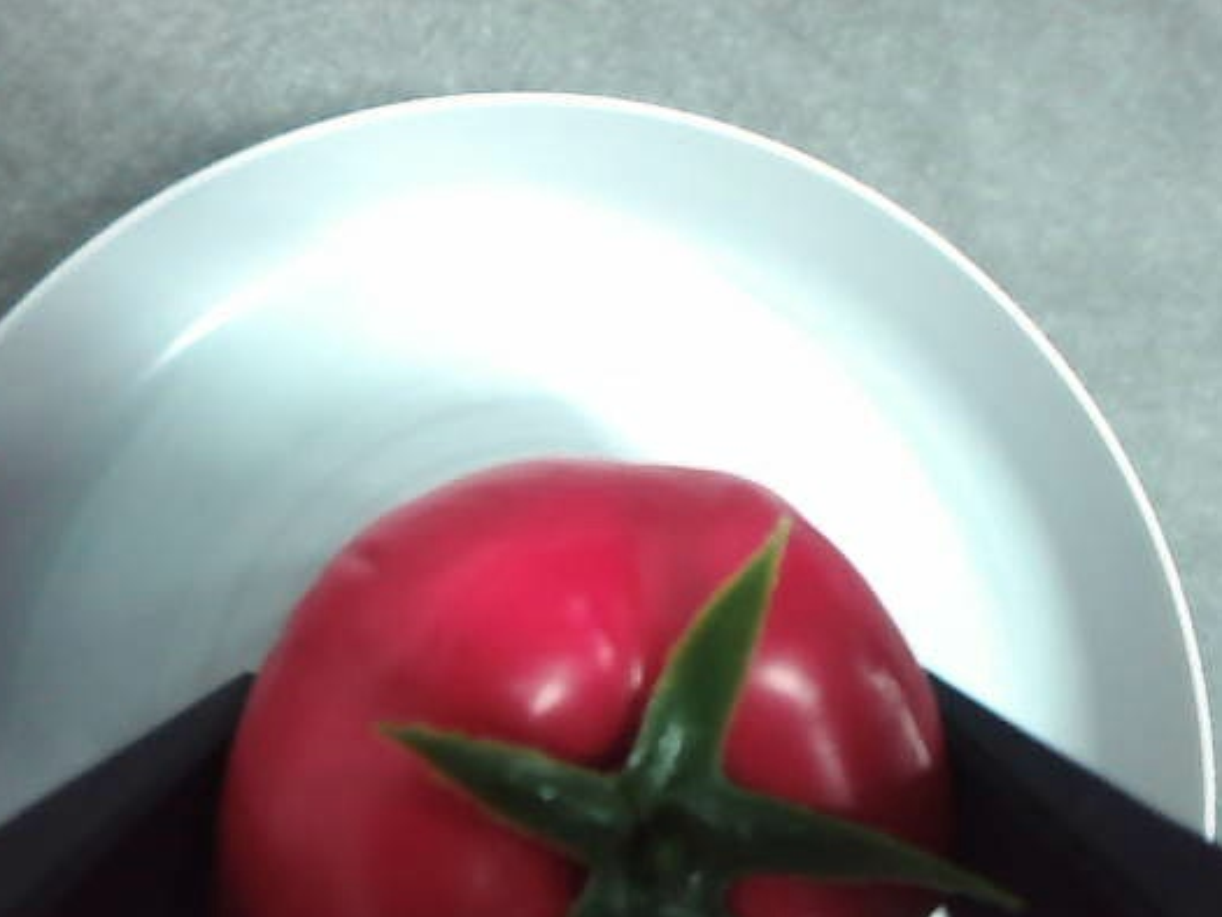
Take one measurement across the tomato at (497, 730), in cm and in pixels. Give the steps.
True size ~ 6.9 cm
Edge pixels: (238, 730), (939, 730)
Size in pixels = 939 - 238 = 701 px
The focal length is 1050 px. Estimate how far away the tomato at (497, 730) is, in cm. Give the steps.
Depth = focal length * true size / size in pixels = 1050 * 6.9 / 701 = 10.3 cm
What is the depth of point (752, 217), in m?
0.167
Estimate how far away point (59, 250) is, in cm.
16.1
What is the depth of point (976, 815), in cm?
9.8
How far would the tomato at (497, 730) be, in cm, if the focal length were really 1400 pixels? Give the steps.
Depth = focal length * true size / size in pixels = 1400 * 6.9 / 701 = 13.8 cm
